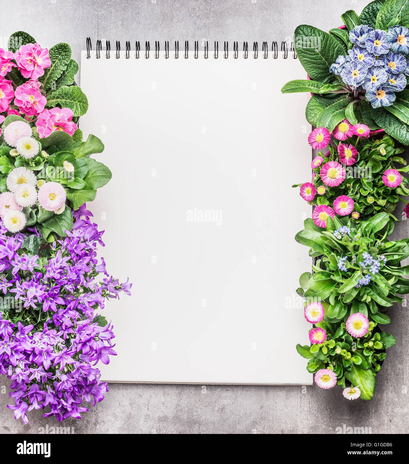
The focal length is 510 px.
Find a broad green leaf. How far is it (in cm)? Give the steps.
Location: (317, 52)
Edges: (303, 24), (332, 81)
Apparent size = √((332 - 303)² + (81 - 24)²) = 64 px
Physical size ≈ 5.4 cm
Distance from the camera = focal length × physical size / apparent size = 510 × 5.4 / 64 = 43.0 cm
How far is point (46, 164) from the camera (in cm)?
39.7
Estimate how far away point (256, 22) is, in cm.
47.5
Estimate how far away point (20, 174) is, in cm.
38.9
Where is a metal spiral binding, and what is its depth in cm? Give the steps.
Location: (195, 55)
Edges: (87, 48), (295, 52)
Apparent size = √((295 - 87)² + (52 - 48)²) = 208 px
Physical size ≈ 19.0 cm
Distance from the camera = focal length × physical size / apparent size = 510 × 19.0 / 208 = 46.6 cm
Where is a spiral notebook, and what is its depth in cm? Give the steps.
Location: (203, 211)
Edges: (186, 44), (219, 383)
Apparent size = √((219 - 186)² + (383 - 44)²) = 341 px
Physical size ≈ 31.2 cm
Distance from the camera = focal length × physical size / apparent size = 510 × 31.2 / 341 = 46.7 cm
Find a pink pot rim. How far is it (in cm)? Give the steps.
Location: (372, 131)
Edges: (338, 26), (374, 135)
Apparent size = √((374 - 338)² + (135 - 26)²) = 115 px
Physical size ≈ 9.7 cm
Distance from the camera = focal length × physical size / apparent size = 510 × 9.7 / 115 = 43.0 cm
